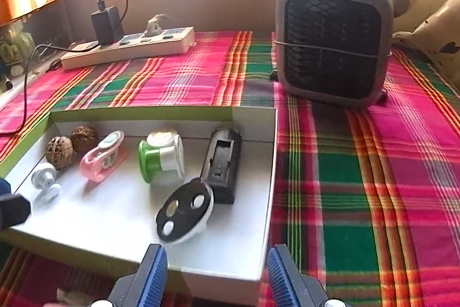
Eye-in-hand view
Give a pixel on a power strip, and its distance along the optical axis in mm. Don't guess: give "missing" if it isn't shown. <128, 45>, 432mm
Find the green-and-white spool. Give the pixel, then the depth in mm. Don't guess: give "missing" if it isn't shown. <161, 158>, 208mm
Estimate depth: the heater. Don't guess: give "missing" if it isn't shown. Approximately 232mm.
